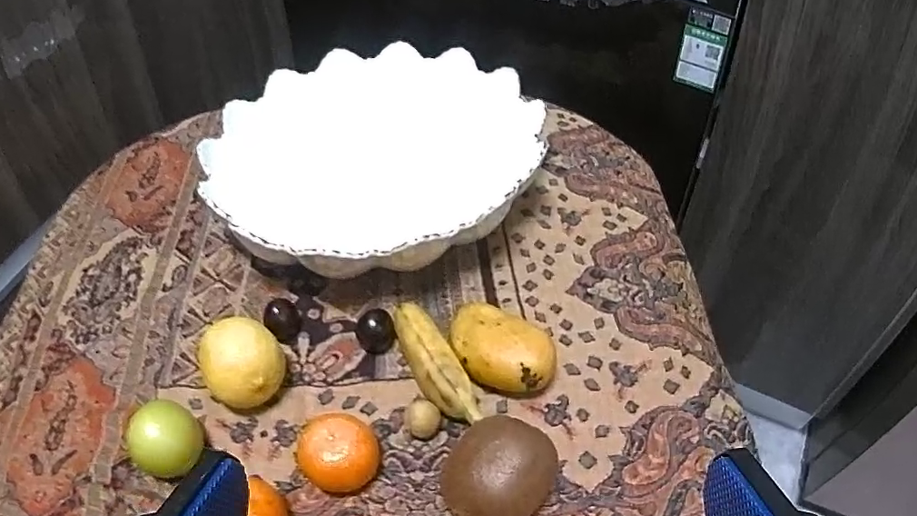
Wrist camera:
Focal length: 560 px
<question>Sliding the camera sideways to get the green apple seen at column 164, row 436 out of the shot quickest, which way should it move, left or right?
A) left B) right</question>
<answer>B</answer>
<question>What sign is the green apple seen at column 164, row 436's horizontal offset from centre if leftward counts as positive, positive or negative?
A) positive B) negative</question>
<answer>A</answer>
